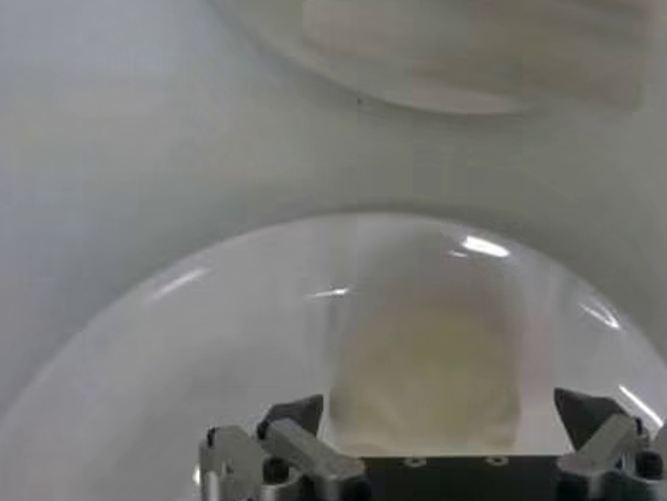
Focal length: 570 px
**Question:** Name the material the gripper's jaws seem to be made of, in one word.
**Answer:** Metal

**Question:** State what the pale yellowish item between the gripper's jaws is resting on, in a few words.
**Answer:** On a white plate

**Question:** how about the plate at (119,412), is it farther than 10 centimeters from the camera
Return a boolean.
**Answer:** true

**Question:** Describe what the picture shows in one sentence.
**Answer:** A gripper is positioned over a shiny white plate holding a blurry, pale yellowish item, with part of another round, pale dish visible at the top on a light surface.

